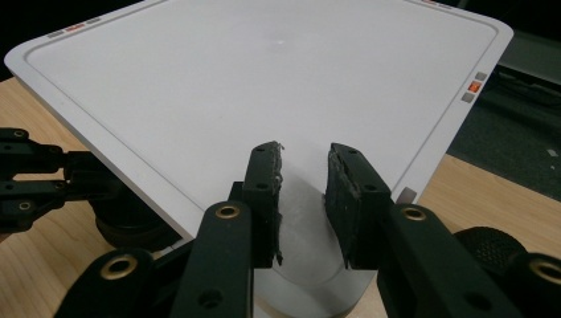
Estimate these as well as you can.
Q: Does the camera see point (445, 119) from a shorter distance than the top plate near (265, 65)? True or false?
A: true
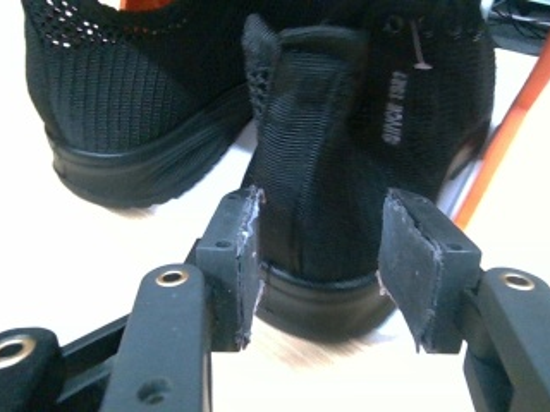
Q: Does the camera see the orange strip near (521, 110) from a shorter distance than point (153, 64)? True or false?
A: true
